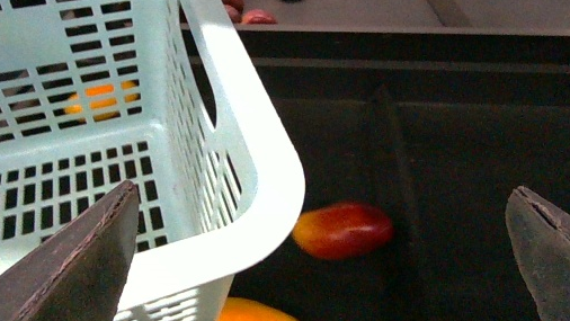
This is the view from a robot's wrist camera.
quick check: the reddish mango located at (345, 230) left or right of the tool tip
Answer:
Right.
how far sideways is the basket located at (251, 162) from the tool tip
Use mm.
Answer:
Left by 22 millimetres.
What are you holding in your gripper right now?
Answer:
You aren't holding anything; the gripper is open and empty.
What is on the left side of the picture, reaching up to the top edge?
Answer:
A slotted plastic basket
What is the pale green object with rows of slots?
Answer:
A plastic basket
